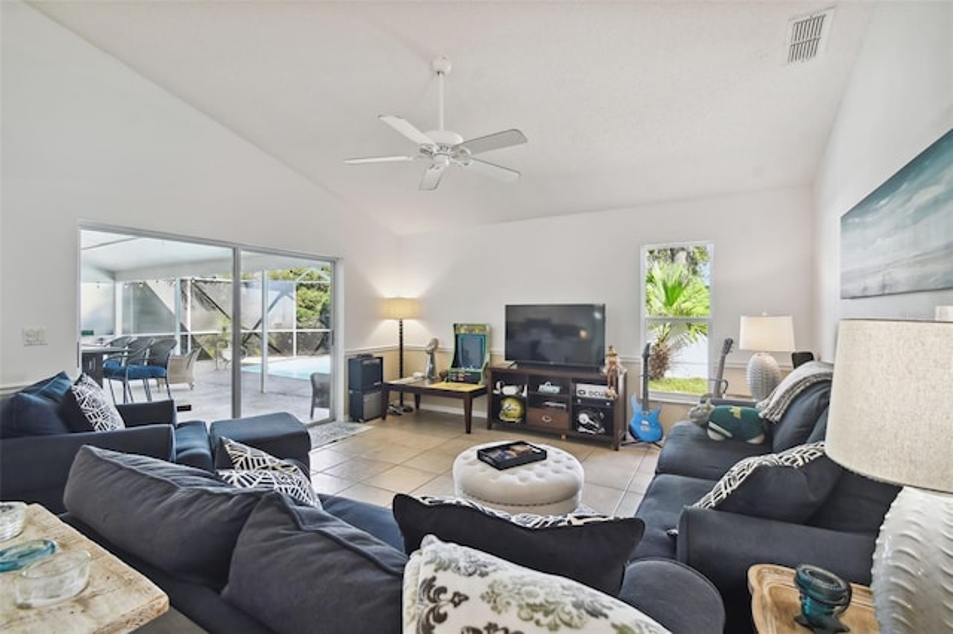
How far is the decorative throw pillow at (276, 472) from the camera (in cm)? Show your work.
Endpoints: (219, 471), (322, 508)
Actual span ≈ 39.7 cm
Span in pixels = √((322 - 219)² + (508 - 471)²) = 109 px
Focal length ≈ 420 px
Depth = focal length · actual span / span in pixels = 420 · 39.7 / 109 = 153.0 cm
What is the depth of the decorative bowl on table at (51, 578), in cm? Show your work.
Endpoints: (12, 594), (91, 564)
Actual span ≈ 16.0 cm
Span in pixels = √((91 - 12)² + (594 - 564)²) = 85 px
Depth = focal length · actual span / span in pixels = 420 · 16.0 / 85 = 79.1 cm
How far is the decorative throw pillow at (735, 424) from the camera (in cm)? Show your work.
Endpoints: (706, 420), (764, 426)
Actual span ≈ 36.2 cm
Span in pixels = √((764 - 706)² + (426 - 420)²) = 58 px
Depth = focal length · actual span / span in pixels = 420 · 36.2 / 58 = 262.1 cm
